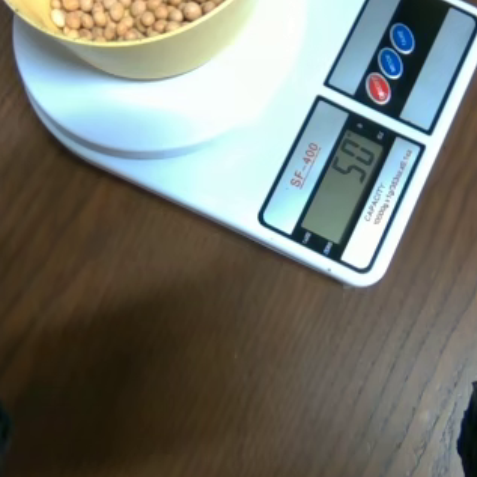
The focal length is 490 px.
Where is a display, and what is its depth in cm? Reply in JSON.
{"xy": [352, 163], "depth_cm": 22.4}
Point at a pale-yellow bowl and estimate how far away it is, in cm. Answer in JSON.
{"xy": [163, 56], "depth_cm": 19.3}
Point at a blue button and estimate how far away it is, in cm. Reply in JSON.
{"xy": [404, 39], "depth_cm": 23.4}
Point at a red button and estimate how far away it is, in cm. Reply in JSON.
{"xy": [376, 85], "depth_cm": 23.0}
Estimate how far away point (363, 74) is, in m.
0.23
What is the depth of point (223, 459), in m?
0.22
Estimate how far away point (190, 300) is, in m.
0.23
